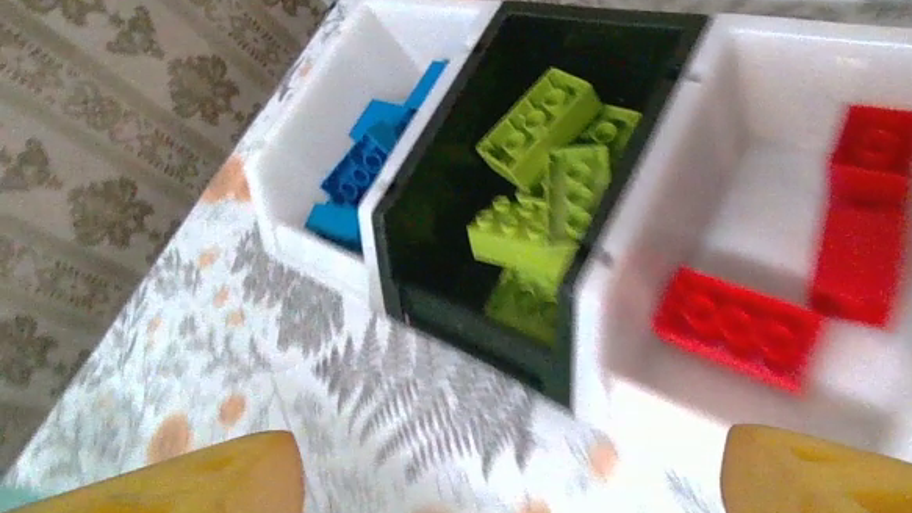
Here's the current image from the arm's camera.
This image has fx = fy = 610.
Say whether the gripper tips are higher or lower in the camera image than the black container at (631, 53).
lower
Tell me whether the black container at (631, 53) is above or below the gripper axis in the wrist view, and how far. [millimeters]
21 up
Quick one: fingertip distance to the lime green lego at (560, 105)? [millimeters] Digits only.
256
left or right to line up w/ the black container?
right
